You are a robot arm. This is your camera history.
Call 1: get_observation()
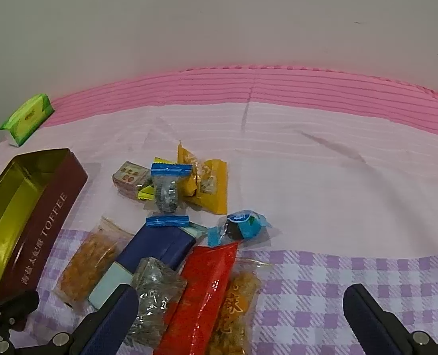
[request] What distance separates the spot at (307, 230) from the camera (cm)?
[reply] 21.0 centimetres
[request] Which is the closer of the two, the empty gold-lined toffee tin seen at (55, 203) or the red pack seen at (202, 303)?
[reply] the red pack
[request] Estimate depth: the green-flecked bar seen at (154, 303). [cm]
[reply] 14.4 centimetres
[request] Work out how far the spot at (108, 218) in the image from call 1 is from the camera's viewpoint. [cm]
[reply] 24.0 centimetres
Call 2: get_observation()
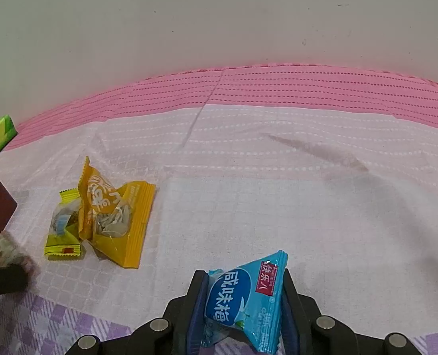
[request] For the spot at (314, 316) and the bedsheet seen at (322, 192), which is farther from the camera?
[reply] the bedsheet seen at (322, 192)
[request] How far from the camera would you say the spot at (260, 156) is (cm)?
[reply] 22.0 centimetres
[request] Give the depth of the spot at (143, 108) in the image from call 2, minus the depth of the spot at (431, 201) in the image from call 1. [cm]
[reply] 14.6 centimetres
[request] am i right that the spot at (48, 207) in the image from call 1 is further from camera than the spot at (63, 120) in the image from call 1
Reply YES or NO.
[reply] NO
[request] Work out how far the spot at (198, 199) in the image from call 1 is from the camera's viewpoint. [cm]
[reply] 24.3 centimetres
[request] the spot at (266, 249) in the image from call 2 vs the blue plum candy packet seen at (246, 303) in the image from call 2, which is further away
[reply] the spot at (266, 249) in the image from call 2
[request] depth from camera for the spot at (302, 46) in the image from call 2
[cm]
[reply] 34.5 centimetres
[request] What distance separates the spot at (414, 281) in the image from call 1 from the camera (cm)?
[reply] 15.9 centimetres
